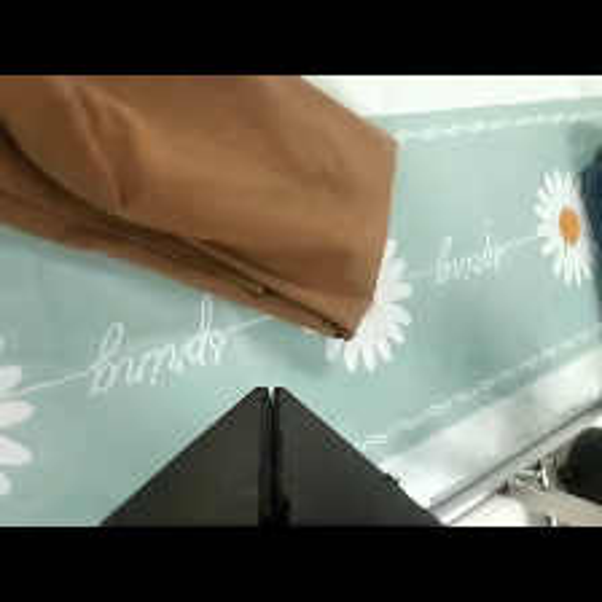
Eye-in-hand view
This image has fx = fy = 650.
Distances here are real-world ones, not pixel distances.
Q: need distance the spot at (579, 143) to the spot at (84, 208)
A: 0.569 metres
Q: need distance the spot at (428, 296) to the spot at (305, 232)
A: 0.149 metres
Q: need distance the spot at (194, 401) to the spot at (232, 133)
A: 0.186 metres
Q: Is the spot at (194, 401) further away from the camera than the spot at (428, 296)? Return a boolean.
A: false
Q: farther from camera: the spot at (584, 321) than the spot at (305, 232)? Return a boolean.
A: true
